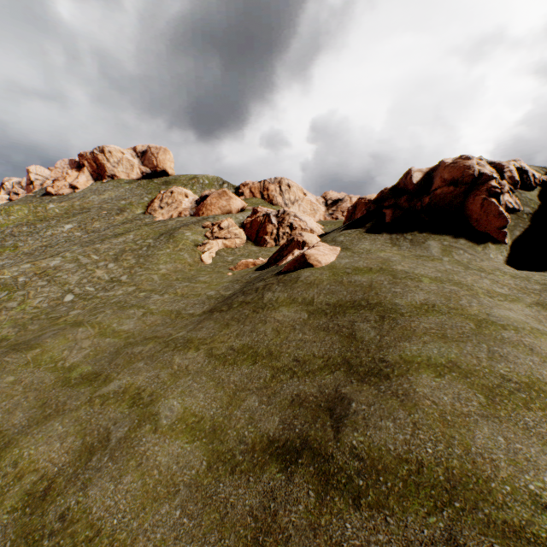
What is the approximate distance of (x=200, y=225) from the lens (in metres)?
40.6

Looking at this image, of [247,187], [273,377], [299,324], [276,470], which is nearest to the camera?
[276,470]

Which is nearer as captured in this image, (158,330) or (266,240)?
(158,330)

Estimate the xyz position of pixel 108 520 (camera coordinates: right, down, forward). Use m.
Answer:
(-3.77, 5.65, 6.26)

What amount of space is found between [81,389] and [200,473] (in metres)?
7.06

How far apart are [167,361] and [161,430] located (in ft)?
12.0

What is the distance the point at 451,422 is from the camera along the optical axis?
6109 millimetres

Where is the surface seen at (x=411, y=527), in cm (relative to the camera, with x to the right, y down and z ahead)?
(237, 437, 470)

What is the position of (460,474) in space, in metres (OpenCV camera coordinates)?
(3.53, 3.81, 5.18)

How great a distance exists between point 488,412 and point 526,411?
81 centimetres

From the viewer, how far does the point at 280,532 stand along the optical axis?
521cm

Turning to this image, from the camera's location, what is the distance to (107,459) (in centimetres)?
770

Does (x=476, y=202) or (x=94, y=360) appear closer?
(x=94, y=360)

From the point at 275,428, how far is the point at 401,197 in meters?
19.4

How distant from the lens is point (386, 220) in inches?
794

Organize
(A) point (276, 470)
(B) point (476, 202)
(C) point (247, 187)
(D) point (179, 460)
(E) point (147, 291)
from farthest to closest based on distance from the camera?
(C) point (247, 187)
(E) point (147, 291)
(B) point (476, 202)
(D) point (179, 460)
(A) point (276, 470)

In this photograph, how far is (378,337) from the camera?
9.71 metres

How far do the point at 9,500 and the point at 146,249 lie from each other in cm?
2866

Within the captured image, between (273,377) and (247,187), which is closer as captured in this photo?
(273,377)

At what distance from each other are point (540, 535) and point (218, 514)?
5649mm

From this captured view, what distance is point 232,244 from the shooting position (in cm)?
3644

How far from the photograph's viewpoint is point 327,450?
627 cm

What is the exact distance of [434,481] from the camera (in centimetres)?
519
